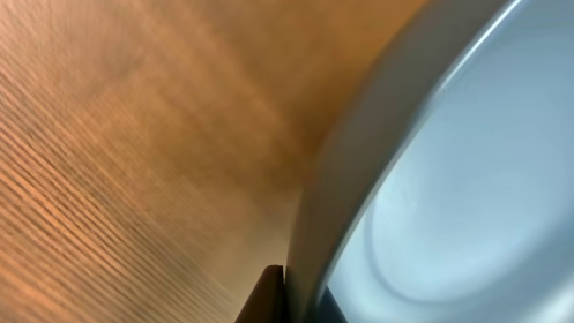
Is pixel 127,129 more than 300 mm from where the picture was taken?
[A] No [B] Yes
A
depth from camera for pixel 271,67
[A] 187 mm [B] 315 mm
A
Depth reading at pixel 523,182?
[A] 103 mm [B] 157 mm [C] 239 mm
B
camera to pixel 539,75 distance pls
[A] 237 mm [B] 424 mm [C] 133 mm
C
